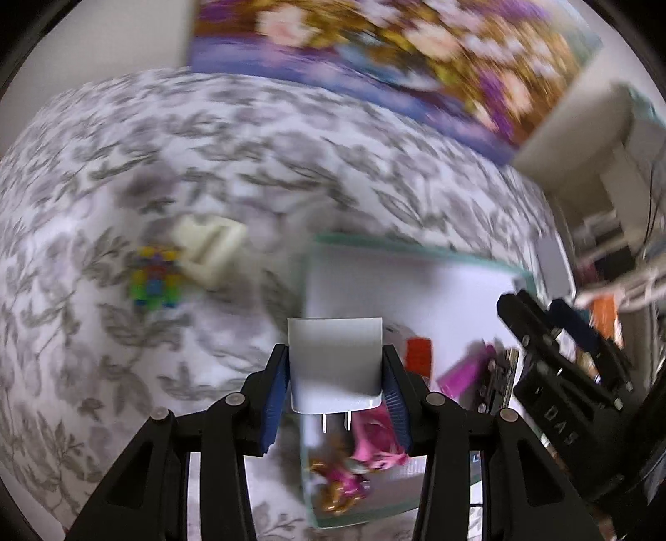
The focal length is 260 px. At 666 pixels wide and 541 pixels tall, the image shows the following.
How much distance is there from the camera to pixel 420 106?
0.308 metres

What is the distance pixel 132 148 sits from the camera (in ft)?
0.650

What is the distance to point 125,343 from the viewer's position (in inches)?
6.00

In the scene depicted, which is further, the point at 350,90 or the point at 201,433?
the point at 350,90

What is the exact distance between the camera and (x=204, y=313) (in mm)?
180

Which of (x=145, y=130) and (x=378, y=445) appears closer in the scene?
(x=378, y=445)

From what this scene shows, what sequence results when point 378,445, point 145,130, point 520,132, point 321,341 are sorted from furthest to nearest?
point 520,132
point 145,130
point 378,445
point 321,341

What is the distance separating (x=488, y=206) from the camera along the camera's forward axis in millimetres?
312

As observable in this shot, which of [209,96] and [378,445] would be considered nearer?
[378,445]

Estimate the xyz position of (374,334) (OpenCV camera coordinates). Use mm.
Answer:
(18, 21, 110)

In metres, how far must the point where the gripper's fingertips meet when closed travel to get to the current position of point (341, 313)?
0.077

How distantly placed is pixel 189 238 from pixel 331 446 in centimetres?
19.4

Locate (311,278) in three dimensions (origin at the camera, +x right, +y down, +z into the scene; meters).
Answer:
(-0.016, -0.006, 0.208)

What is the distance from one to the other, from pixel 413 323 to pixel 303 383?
14.5 centimetres

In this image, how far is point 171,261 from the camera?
15.4cm

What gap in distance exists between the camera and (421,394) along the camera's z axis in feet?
0.269

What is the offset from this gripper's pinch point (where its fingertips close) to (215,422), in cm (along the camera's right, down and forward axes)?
(-3.5, 0.7, -6.7)

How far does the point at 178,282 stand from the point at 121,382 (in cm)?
10.0

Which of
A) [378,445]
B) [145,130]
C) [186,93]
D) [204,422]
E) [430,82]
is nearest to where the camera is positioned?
[204,422]

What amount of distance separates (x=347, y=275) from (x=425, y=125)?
1.024 feet

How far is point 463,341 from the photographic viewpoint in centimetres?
23.1

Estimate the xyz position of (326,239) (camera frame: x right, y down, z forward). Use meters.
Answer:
(-0.004, -0.036, 0.196)

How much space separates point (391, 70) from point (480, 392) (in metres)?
0.422

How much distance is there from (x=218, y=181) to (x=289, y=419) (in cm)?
21.8

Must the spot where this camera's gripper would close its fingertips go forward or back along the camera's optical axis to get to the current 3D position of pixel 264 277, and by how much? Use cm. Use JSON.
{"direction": "forward", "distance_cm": 7.0}

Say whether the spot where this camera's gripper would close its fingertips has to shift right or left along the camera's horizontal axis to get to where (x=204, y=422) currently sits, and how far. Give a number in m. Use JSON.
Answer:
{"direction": "left", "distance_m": 0.039}

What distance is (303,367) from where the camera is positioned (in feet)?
0.347
